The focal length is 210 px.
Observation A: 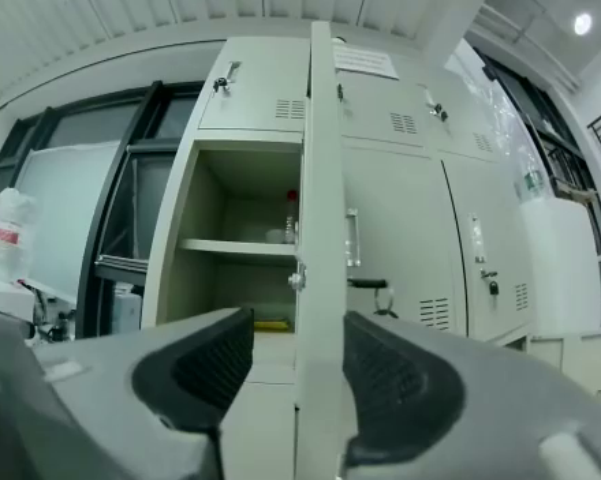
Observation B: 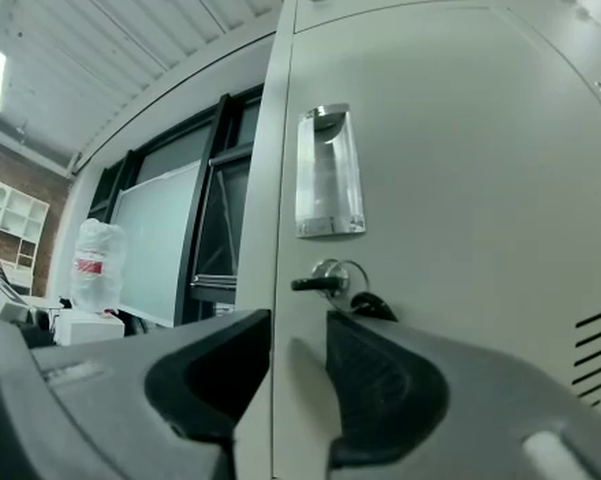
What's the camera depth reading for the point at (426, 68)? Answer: 0.117 m
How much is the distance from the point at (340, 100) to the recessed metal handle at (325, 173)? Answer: 0.070 m
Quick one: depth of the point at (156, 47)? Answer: 1.109 m
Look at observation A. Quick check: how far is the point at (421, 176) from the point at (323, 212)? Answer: 0.426 m
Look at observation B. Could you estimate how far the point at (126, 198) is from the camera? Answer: 1.912 m
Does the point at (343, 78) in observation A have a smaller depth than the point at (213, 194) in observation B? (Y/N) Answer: Y
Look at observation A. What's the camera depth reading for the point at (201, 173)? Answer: 0.452 m
